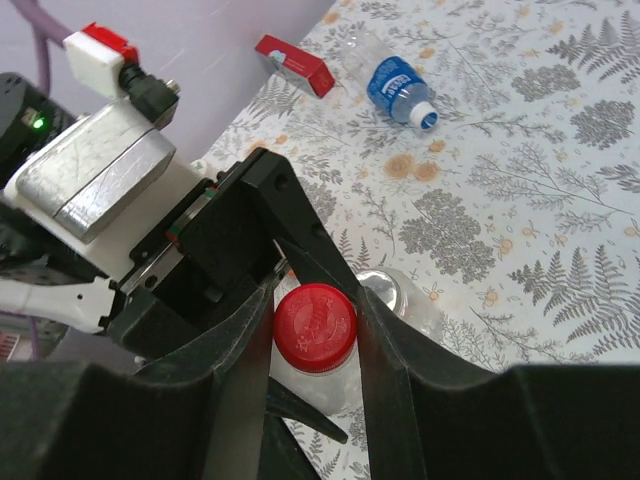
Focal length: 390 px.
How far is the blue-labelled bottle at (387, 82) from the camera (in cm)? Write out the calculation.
Physical size ≈ 6.7 cm
Endpoints: (370, 98), (409, 64)
Apparent size = √((409 − 370)² + (98 − 64)²) = 52 px
Distance from the camera = focal length × physical size / apparent size = 390 × 6.7 / 52 = 50.2 cm
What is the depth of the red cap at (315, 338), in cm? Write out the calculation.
Physical size ≈ 3.1 cm
Endpoints: (315, 283), (315, 372)
Apparent size = 372 − 283 = 89 px
Distance from the camera = focal length × physical size / apparent size = 390 × 3.1 / 89 = 13.6 cm
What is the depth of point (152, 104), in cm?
12.9
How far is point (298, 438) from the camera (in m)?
0.454
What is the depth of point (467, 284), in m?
0.428
